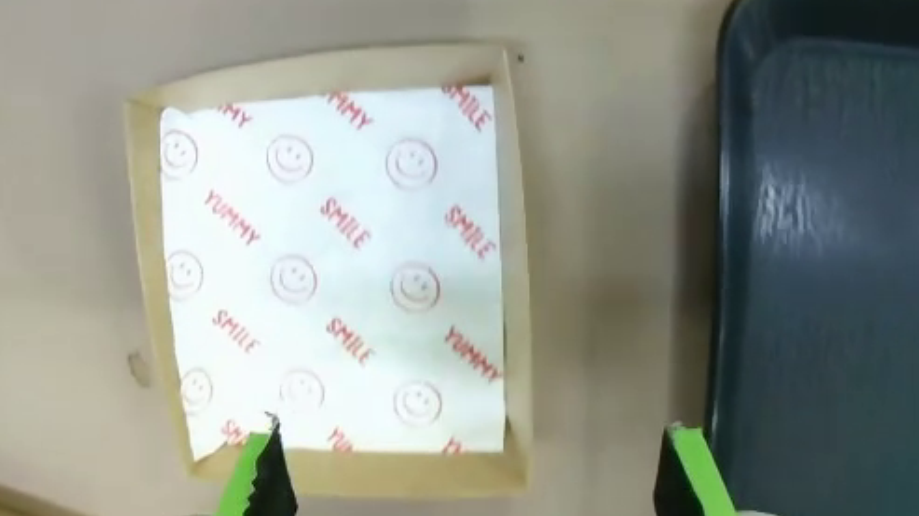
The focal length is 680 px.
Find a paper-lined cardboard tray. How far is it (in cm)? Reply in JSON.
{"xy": [329, 198], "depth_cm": 23.9}
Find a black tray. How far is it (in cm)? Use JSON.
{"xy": [882, 351], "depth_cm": 22.0}
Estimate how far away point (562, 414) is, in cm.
24.5
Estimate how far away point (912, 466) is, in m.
0.227
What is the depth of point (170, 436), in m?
0.269
